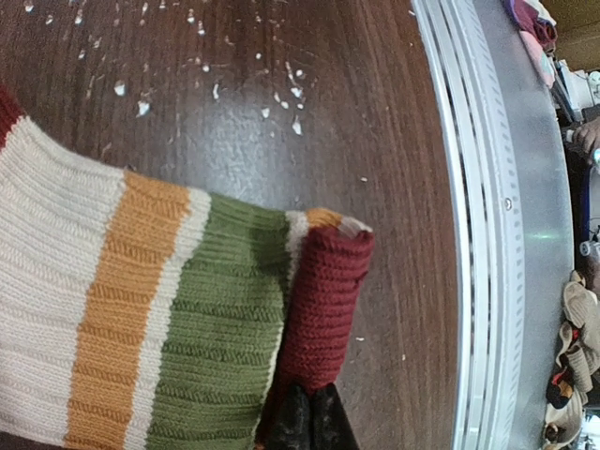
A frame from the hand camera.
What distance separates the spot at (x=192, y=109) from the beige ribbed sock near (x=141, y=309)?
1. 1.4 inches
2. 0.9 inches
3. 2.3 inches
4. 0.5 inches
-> 3
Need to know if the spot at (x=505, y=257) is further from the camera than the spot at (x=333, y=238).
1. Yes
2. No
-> 1
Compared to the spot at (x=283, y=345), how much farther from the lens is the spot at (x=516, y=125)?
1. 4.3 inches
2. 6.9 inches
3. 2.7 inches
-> 2
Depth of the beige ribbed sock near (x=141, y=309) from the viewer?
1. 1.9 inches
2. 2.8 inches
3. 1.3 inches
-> 2
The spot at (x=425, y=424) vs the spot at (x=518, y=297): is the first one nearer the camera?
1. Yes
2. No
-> 1
